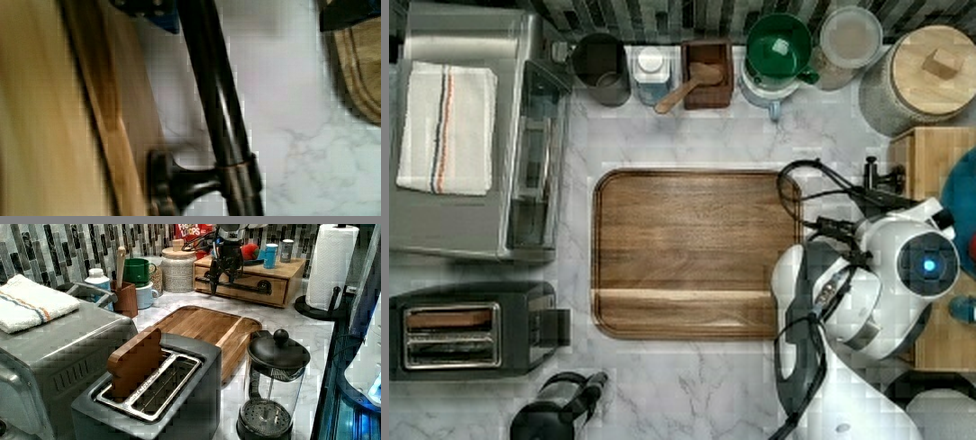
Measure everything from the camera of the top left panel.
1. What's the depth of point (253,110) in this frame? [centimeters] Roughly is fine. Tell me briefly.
Along the camera's viewing axis, point (253,110) is 24 centimeters out.
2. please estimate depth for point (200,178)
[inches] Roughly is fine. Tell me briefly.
Point (200,178) sits 6 inches from the camera.
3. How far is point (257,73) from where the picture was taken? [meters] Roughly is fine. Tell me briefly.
The z-distance from the camera to point (257,73) is 0.24 meters.
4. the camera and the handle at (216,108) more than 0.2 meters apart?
no
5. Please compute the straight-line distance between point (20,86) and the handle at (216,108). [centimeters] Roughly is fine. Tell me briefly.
Straight-line distance, point (20,86) to the handle at (216,108): 9 centimeters.
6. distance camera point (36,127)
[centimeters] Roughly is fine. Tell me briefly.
From the lens, point (36,127) is about 12 centimeters away.
